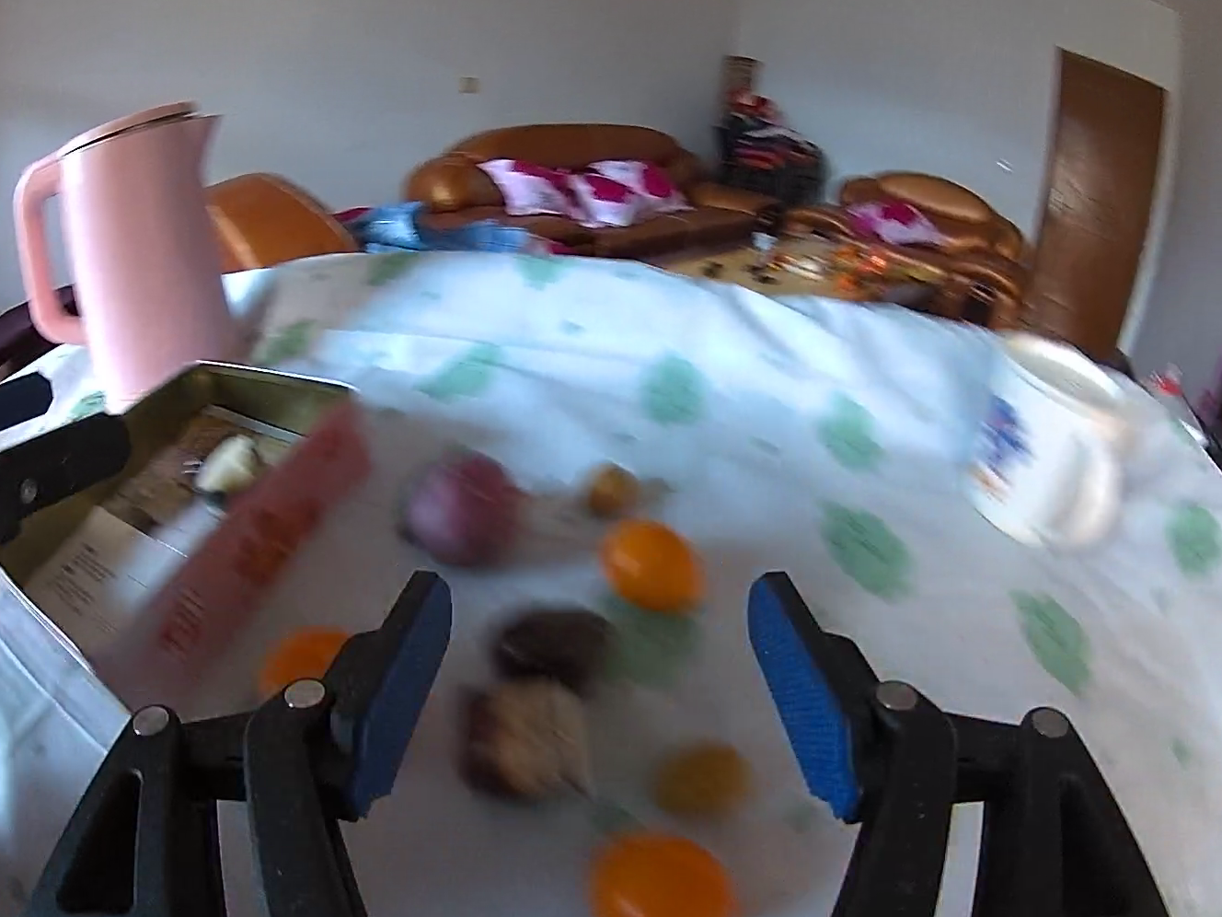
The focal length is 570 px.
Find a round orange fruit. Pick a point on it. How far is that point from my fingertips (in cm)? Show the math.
Where the fingertips would meet: pixel (600, 590), depth ≈ 12.9 cm
Round orange fruit: pixel (648, 562), depth ≈ 21.5 cm
Ahead = object depth − fingertip depth = 21.5 − 12.9 = 8.6 cm
Right of the fingertips ≈ 1.9 cm
Down from the fingertips ≈ 1.3 cm
Distance = √(ahead² + right² + down²) = √(8.6² + 1.9² + 1.3²) = 8.9 cm
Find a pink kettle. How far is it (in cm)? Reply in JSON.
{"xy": [137, 226], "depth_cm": 28.4}
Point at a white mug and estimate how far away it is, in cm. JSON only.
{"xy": [1047, 458], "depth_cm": 22.8}
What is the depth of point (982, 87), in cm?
263.8
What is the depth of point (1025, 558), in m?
0.244
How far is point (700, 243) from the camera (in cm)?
272.6
